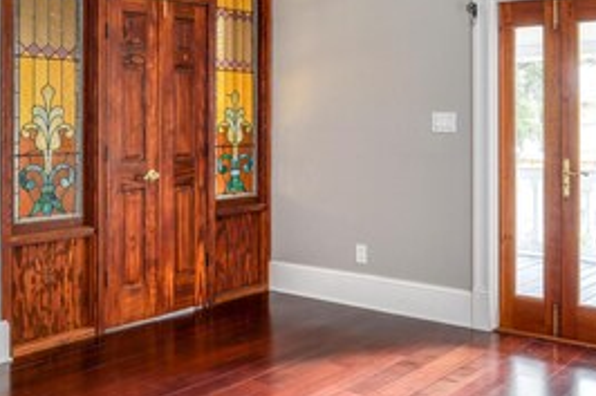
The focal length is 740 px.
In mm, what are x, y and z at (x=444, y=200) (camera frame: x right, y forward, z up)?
(978, 4788, -11)

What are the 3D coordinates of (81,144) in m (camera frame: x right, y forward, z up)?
(-1.31, 4.75, 0.35)

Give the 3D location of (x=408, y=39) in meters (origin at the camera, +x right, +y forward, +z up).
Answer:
(0.76, 4.88, 1.09)

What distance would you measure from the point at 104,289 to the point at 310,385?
168cm

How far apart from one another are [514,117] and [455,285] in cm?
117

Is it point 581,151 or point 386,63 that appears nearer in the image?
point 581,151

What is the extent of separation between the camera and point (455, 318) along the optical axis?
4.77 metres

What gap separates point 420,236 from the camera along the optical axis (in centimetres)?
495

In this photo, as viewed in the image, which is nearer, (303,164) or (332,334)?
(332,334)

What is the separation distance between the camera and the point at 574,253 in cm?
420

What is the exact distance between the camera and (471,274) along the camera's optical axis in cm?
469

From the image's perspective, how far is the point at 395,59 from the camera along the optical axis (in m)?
4.97

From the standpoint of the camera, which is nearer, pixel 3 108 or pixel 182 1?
pixel 3 108

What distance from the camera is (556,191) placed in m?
4.23

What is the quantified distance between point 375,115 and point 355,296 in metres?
1.30

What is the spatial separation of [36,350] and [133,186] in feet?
3.66

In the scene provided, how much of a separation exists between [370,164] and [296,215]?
2.67 ft

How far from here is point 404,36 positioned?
4908mm

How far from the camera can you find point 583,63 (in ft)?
13.3

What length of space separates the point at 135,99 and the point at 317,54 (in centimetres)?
136

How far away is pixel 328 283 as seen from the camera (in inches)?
216
